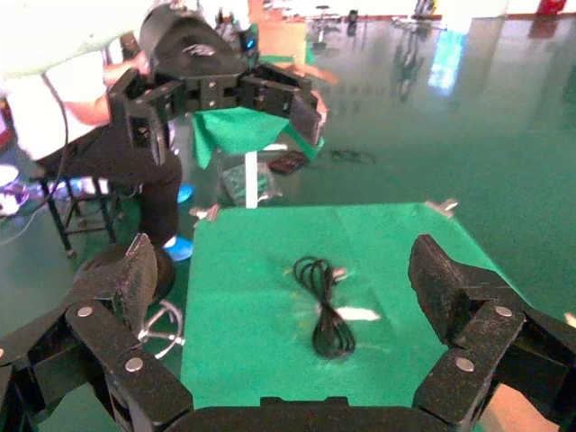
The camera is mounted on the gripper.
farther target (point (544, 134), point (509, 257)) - point (544, 134)
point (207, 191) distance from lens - 2.3 meters
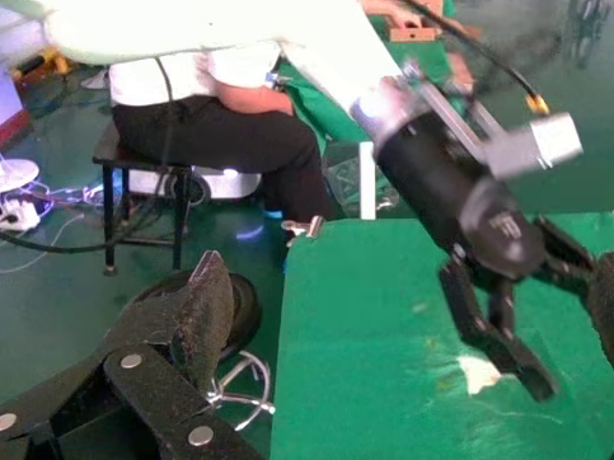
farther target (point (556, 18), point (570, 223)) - point (556, 18)
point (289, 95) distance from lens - 1.7 meters
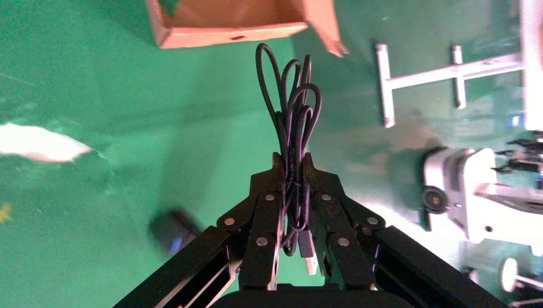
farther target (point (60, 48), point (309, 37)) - point (309, 37)
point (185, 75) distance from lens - 0.3 meters
